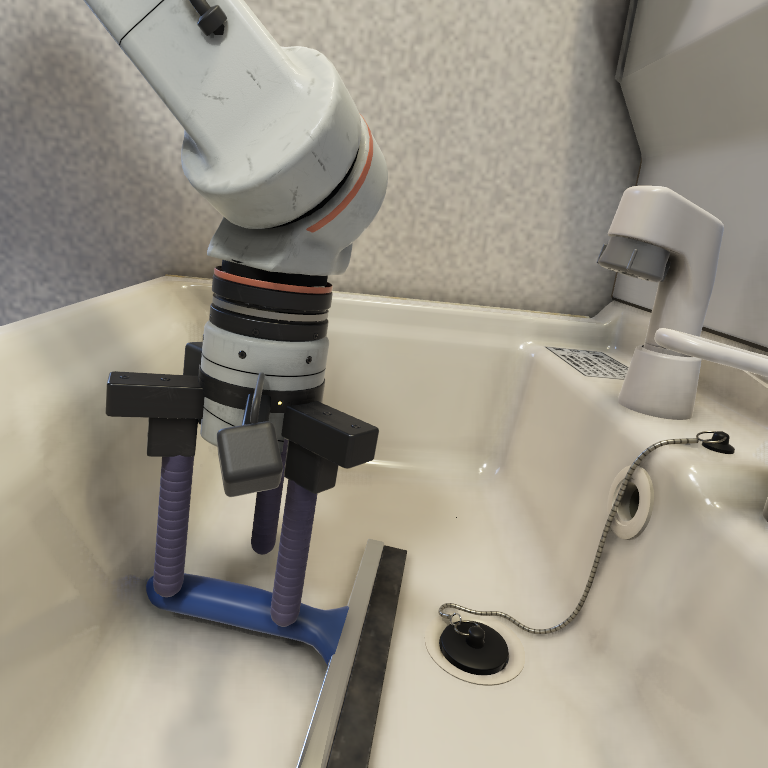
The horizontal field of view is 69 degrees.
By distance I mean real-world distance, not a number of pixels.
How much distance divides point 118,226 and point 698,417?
547 millimetres

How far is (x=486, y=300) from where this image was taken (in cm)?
60.1

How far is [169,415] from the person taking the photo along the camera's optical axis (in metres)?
0.293

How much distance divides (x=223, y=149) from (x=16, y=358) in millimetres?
155

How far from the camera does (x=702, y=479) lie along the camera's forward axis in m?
0.294

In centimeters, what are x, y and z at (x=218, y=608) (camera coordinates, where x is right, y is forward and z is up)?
(-9.9, 33.6, -13.4)

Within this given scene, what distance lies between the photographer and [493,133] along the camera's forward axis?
554 mm

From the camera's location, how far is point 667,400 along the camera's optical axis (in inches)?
14.53

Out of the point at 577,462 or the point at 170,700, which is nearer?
the point at 170,700

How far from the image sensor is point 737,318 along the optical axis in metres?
0.401

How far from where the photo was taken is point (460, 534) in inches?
18.88

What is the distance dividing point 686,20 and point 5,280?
0.661m

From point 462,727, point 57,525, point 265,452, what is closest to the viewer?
point 265,452

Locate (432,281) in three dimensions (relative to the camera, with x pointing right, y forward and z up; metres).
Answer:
(0.051, 0.593, 0.108)

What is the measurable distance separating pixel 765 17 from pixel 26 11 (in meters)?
0.595

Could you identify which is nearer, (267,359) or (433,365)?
(267,359)

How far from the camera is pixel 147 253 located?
0.574m

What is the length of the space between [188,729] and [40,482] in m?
0.139

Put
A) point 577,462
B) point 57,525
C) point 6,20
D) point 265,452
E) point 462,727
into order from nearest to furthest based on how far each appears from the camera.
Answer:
1. point 265,452
2. point 57,525
3. point 462,727
4. point 577,462
5. point 6,20

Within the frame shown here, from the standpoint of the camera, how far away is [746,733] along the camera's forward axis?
235 millimetres

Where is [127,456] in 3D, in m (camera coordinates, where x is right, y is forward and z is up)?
(-0.159, 0.348, -0.045)

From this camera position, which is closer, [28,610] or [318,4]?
[28,610]

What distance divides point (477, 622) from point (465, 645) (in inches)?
1.03
